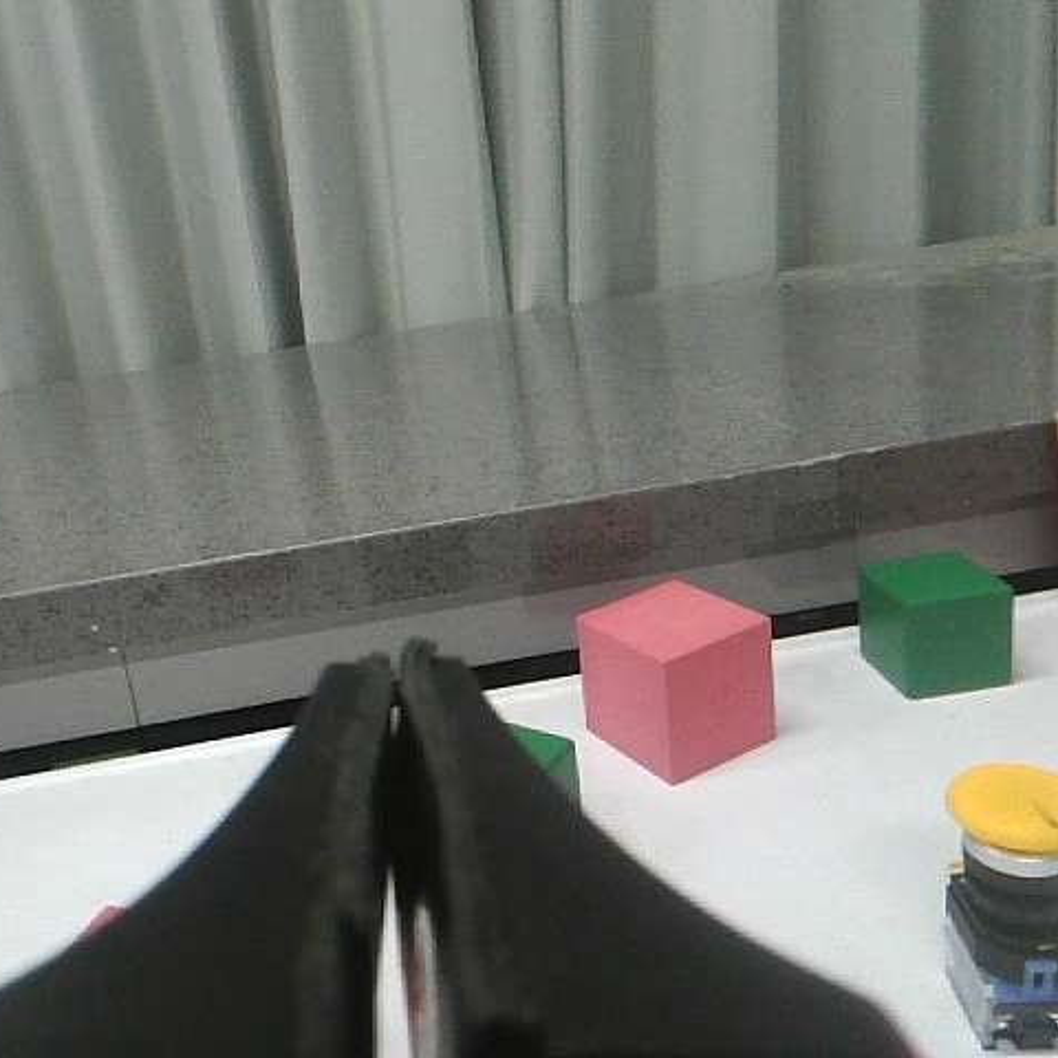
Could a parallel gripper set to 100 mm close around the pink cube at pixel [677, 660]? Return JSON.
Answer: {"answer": true}
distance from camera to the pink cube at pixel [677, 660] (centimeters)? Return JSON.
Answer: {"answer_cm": 45.5}
